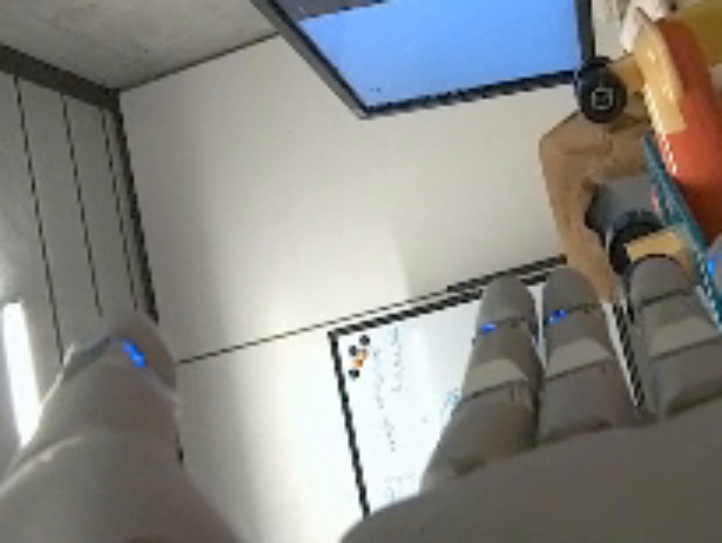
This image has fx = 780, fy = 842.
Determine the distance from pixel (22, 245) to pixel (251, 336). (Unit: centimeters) 69.9cm
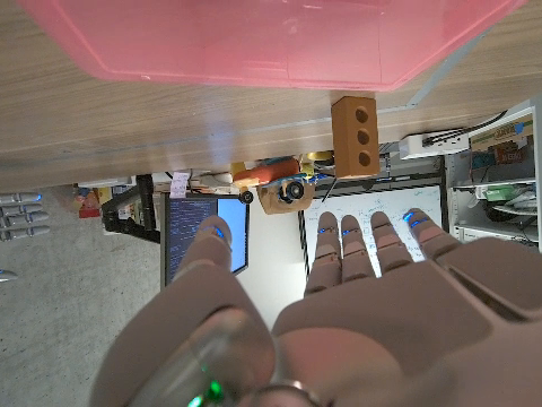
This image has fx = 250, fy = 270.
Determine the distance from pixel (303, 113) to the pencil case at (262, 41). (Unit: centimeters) 27.5cm
